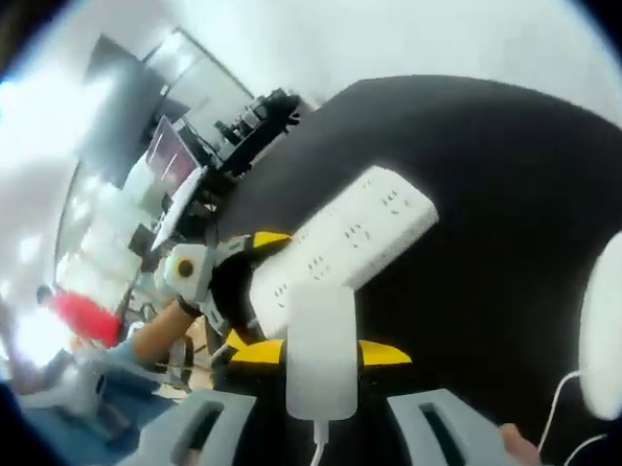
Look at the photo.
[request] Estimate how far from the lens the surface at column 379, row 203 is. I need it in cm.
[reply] Approximately 19.4 cm.
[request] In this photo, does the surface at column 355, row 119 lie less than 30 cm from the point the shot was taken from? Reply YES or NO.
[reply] NO
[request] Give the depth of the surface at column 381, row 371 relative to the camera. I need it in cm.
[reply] That's 7.4 cm.
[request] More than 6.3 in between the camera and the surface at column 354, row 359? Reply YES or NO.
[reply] NO
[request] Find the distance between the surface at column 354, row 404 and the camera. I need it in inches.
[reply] That's 3.0 in.
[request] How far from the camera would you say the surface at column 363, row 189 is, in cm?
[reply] The camera is 21.6 cm from the surface at column 363, row 189.
